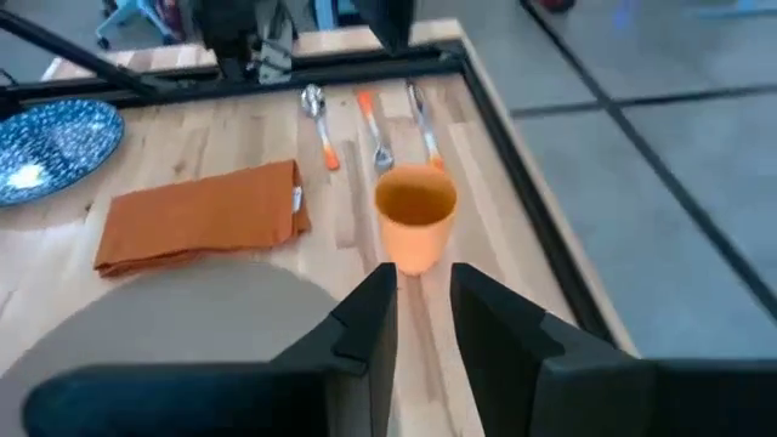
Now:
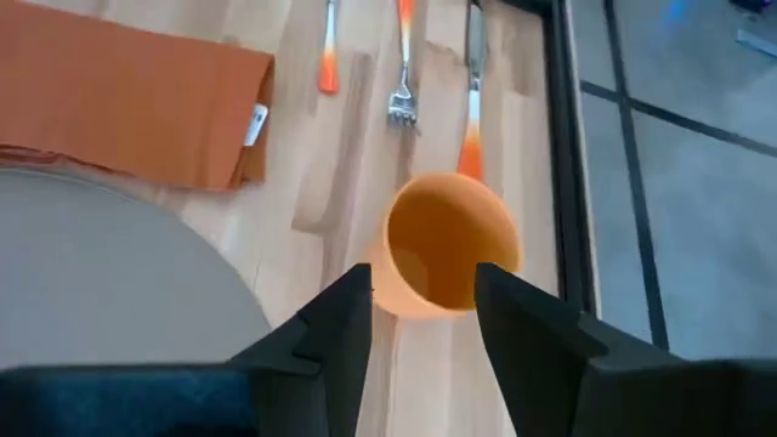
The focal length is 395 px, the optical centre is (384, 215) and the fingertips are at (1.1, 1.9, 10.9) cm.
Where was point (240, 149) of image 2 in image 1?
[292, 215]
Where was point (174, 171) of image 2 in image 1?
[260, 239]
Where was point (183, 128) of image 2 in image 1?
[258, 214]
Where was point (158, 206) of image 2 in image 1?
[256, 262]
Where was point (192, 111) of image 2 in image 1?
[260, 204]
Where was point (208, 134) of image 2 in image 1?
[272, 213]
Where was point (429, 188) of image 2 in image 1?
[397, 183]
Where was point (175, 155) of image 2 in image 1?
[258, 230]
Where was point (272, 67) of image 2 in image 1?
[296, 166]
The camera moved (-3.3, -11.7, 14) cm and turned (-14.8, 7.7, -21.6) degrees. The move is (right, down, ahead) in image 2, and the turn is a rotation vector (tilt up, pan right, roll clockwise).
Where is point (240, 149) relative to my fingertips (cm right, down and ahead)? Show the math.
In image 1: (292, 215)
Lens distortion: small
Without the rotation = (292, 215) rotated by (14.8, -7.7, 21.6) degrees = (256, 63)
Parallax in y = 63 - 149 = -86 px
Pixels from centre = 63 - 215 = -152 px
Depth = (focal length * move down - pixels from centre * move ahead) / parallax = (395 * (-11.7) - (-152) * 14) / (-86) = (-4621.5 - (-2128)) / (-86) = -2493.5 / (-86) = 29.0 cm
Right of the camera = (x - centre x) * depth / focal length = (240 - 384) * 29.0 / 395 = -10.6 cm
Down from the camera = (y - centre y) * depth / focal length = (149 - 215) * 29.0 / 395 = -4.8 cm
Offset = (right, down, depth) - fingertips = (-10.6, -4.8, 29.0) - (1.1, 1.9, 10.9) = (-11.7, -6.7, 18.1) cm
Between the fingers? no
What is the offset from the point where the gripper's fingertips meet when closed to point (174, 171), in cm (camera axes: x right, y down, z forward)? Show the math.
In image 1: (260, 239)
Lens distortion: small
Without the rotation = (260, 239) rotated by (14.8, -7.7, 21.6) degrees = (214, 74)
Parallax in y = 74 - 171 = -97 px
Pixels from centre = 74 - 215 = -141 px
Depth = (focal length * move down - pixels from centre * move ahead) / parallax = (395 * (-11.7) - (-141) * 14) / (-97) = (-4621.5 - (-1974)) / (-97) = -2647.5 / (-97) = 27.3 cm
Right of the camera: about -14.7 cm
Down from the camera: about -3.0 cm
Offset = (right, down, depth) - fingertips = (-14.7, -3.0, 27.3) - (1.1, 1.9, 10.9) = (-15.8, -4.9, 16.4) cm
Between the fingers? no
